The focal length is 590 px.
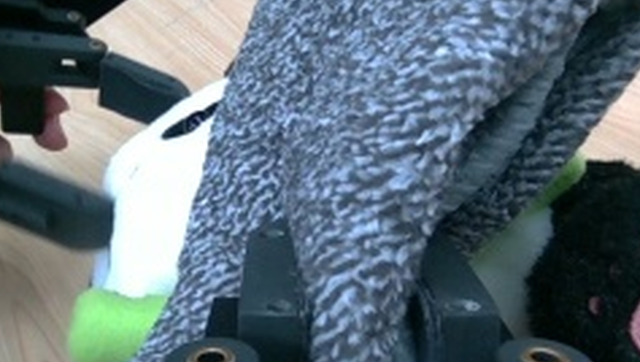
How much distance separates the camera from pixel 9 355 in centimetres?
28.4

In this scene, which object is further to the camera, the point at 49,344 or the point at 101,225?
the point at 49,344

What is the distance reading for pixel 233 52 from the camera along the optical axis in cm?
39.5

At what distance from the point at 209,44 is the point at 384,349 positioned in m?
0.365

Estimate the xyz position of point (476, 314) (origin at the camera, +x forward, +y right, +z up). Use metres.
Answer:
(0.075, 0.020, -0.017)

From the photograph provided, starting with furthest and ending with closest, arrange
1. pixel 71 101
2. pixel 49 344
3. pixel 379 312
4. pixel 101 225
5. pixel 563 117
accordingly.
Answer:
pixel 71 101 → pixel 49 344 → pixel 101 225 → pixel 563 117 → pixel 379 312

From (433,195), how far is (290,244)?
25 mm

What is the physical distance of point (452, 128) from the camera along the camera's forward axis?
0.079 meters

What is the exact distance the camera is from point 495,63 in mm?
80

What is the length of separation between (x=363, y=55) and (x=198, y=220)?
1.85 inches

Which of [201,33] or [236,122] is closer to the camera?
[236,122]

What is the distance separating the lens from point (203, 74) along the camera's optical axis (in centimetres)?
38.9

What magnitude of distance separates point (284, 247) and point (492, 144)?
4.1 centimetres

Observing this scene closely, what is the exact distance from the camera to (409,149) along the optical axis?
0.260 feet

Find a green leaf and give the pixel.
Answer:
(114, 320)

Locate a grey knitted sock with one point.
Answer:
(425, 82)

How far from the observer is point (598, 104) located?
4.10 inches

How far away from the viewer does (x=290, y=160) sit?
9.8 cm

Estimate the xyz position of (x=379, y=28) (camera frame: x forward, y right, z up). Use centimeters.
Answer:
(9.5, 0.9, 2.4)
